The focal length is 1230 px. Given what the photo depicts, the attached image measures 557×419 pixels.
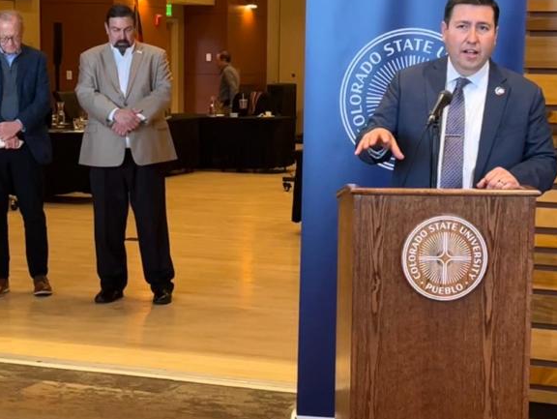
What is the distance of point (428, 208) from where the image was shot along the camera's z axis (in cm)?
307

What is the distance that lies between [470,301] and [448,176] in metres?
0.61

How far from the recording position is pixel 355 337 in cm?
312

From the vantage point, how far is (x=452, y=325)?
311cm

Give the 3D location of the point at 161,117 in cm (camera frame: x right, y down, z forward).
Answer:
(-63, -49, 661)

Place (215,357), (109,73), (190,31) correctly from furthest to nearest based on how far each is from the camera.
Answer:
(190,31) → (109,73) → (215,357)

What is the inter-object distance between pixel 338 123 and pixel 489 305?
1335 mm

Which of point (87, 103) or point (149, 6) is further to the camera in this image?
point (149, 6)

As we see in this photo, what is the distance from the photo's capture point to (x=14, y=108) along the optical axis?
6.79 meters

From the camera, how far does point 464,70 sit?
11.7 ft

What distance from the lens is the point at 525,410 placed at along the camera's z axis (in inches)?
123

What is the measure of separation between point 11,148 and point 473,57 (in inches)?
149

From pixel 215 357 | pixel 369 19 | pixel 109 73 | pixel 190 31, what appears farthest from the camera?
pixel 190 31

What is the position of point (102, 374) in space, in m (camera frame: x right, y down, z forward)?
(-0.76, 0.70, 5.29)

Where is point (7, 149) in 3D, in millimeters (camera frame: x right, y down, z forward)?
(-1473, -325, 6721)

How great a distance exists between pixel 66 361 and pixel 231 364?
735 millimetres

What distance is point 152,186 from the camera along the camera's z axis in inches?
261

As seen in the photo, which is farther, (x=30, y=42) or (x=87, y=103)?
(x=30, y=42)

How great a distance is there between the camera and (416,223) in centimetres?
307

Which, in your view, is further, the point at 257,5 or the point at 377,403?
the point at 257,5

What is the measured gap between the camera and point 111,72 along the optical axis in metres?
6.60

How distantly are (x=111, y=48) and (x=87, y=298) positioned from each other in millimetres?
1415

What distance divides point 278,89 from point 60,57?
3.04 m
